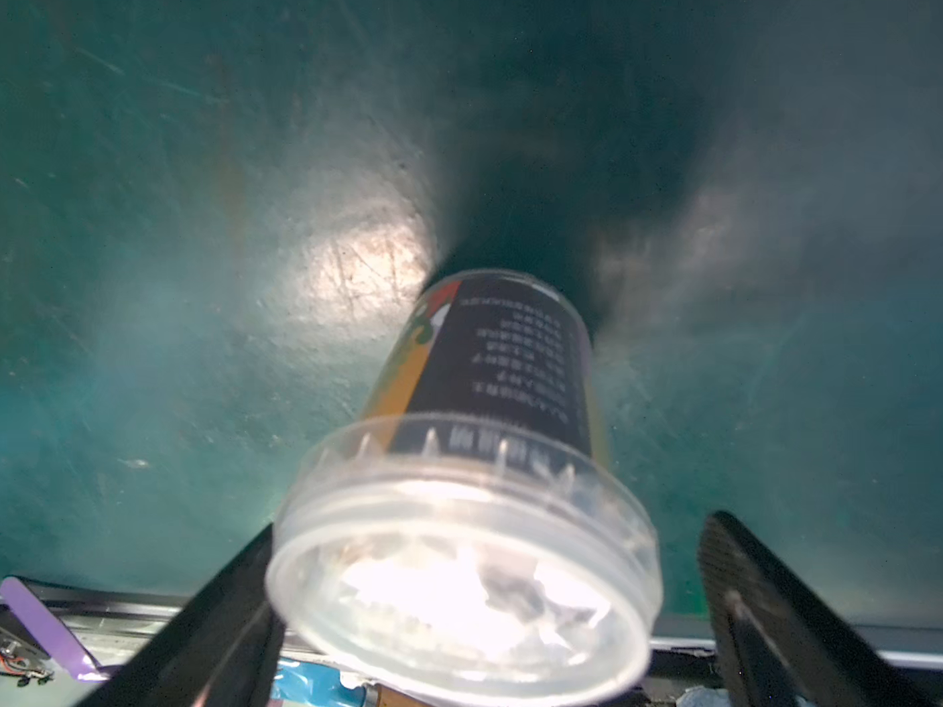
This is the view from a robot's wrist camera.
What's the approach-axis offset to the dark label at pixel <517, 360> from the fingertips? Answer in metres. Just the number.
0.008
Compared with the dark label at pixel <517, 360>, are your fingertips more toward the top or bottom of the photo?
bottom
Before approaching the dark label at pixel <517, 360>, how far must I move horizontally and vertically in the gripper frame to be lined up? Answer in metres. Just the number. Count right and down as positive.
(0.002, -0.042)
